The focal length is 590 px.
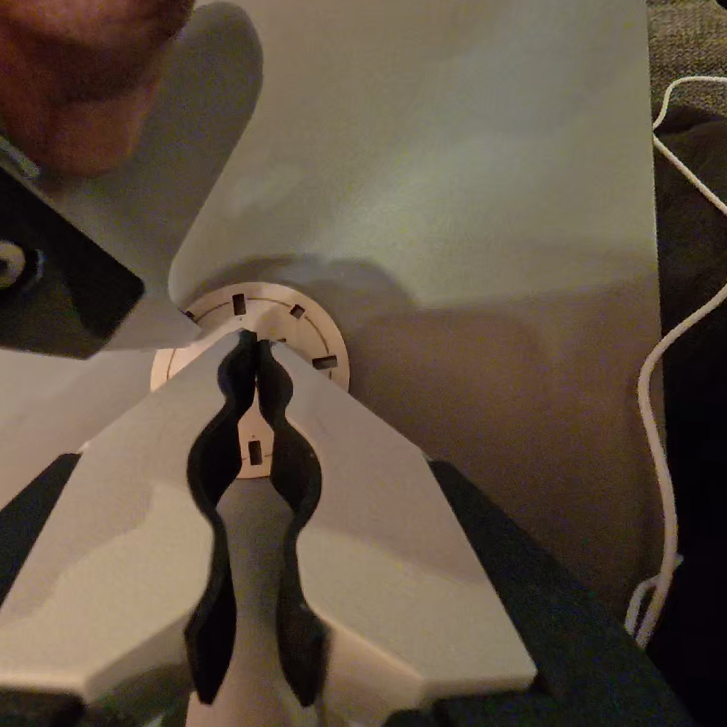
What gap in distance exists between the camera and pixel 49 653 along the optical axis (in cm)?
5.9

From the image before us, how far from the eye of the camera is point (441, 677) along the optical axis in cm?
6.4

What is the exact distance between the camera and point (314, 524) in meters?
0.082

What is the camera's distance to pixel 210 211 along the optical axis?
16.9cm

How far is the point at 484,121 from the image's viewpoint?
174mm

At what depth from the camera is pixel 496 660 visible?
0.222 feet

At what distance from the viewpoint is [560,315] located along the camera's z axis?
0.157m

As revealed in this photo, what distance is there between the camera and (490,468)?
14.5 centimetres
